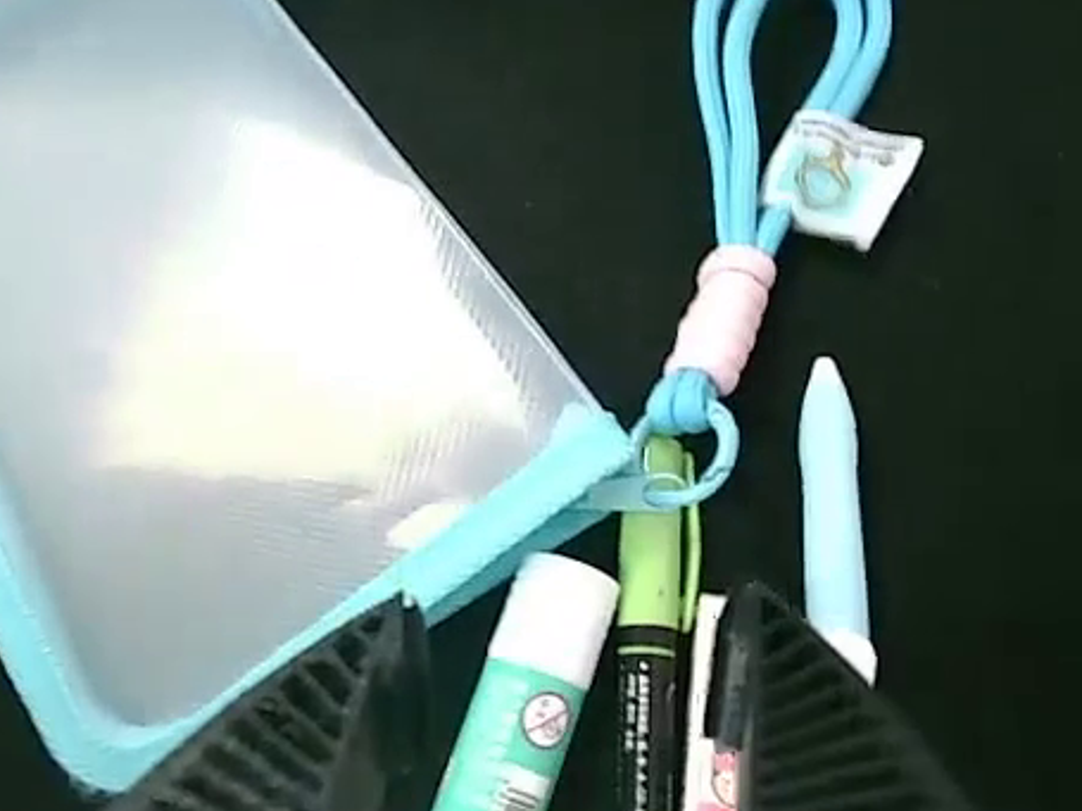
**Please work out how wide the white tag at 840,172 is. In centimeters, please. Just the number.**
2.7

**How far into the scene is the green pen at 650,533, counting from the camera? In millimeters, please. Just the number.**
215

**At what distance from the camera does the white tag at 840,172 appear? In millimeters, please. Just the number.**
232

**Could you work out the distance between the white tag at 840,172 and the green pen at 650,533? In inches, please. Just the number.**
3.5

